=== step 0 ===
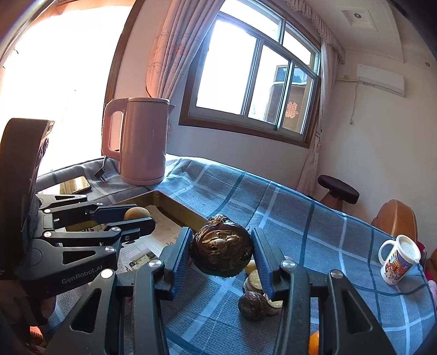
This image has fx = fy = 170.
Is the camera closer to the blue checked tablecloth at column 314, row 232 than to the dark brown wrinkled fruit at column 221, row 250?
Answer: no
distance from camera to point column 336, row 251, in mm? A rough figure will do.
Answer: 299 millimeters, roughly.
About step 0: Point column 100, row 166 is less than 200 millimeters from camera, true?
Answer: no
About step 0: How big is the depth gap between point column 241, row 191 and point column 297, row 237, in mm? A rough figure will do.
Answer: Around 96 millimeters, I think.
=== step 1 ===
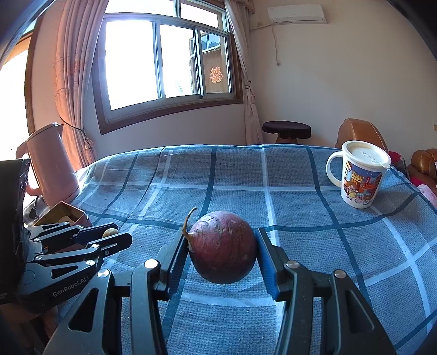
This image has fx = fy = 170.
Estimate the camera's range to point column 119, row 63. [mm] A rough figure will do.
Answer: Roughly 865 millimeters.
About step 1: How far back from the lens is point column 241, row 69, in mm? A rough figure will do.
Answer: Approximately 1836 millimeters.
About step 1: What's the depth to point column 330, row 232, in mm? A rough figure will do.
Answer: The camera is 192 millimeters from point column 330, row 232.
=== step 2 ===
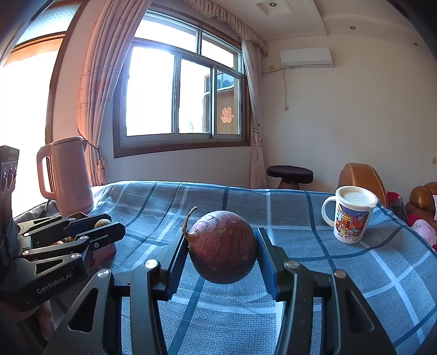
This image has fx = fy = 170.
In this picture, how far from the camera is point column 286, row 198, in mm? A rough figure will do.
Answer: Looks like 380 millimeters.
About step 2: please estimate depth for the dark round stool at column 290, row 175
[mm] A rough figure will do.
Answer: Around 1835 millimeters.
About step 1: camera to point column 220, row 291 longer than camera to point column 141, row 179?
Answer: no
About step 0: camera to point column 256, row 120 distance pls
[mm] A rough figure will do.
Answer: That's 1526 millimeters.
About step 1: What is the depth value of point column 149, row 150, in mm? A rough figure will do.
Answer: It's 393 millimeters away.
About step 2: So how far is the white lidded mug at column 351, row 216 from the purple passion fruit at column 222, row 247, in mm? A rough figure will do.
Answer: They're about 284 millimeters apart.
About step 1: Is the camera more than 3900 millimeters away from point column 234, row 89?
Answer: no
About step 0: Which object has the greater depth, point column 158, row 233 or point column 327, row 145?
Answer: Point column 327, row 145, by depth.
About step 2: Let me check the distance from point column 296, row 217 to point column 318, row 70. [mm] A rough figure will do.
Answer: Roughly 2499 millimeters in a straight line.
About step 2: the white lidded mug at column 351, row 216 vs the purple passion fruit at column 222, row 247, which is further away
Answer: The white lidded mug lies farther out.
